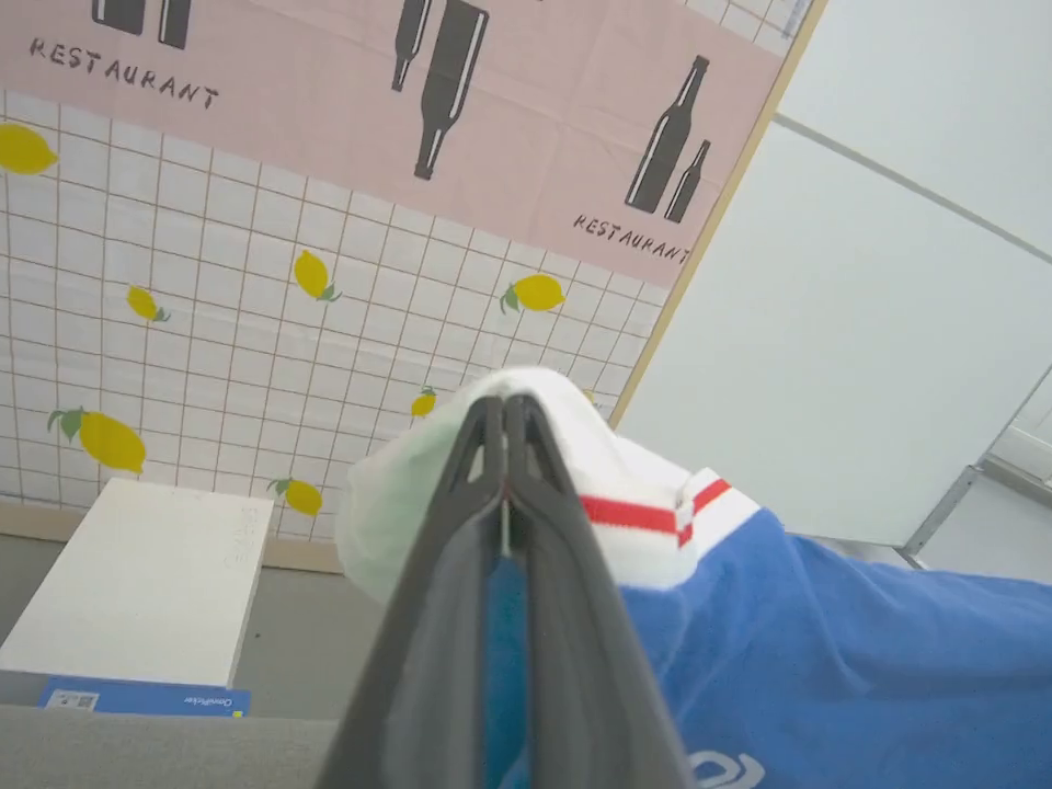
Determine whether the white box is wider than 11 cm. yes
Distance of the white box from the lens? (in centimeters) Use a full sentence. The depth of the white box is 58.6 cm.
